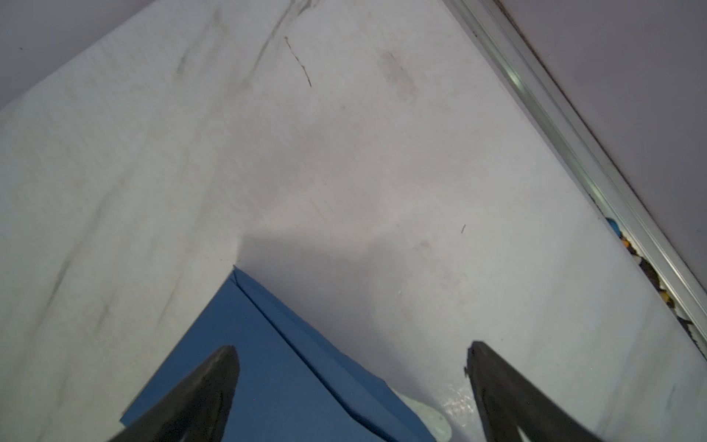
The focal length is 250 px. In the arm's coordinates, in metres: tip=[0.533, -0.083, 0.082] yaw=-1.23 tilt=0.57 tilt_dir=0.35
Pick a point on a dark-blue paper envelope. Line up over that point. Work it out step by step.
Dark-blue paper envelope: at (267, 363)
Where the gripper would land: (350, 311)
Gap right in the image ≈ -0.052 m
Gap up in the image ≈ -0.030 m
Image right, in the arm's axes = (cos(yaw), sin(yaw)) = (cos(-1.23), sin(-1.23)) = (0.334, -0.942)
Image up, in the arm's axes = (-sin(yaw), cos(yaw)) = (0.942, 0.334)
Move = gap right · image right + gap up · image up = -0.052 · (0.334, -0.942) + (-0.030) · (0.942, 0.334) = (-0.046, 0.039) m
Goal = tip + move = (0.533, -0.083) + (-0.046, 0.039) = (0.487, -0.044) m
Length of the move = √((-0.046)² + 0.039²) = 0.060 m
Lined up to begin with (within 0.02 m)? 0.060 ≥ 0.02, so no
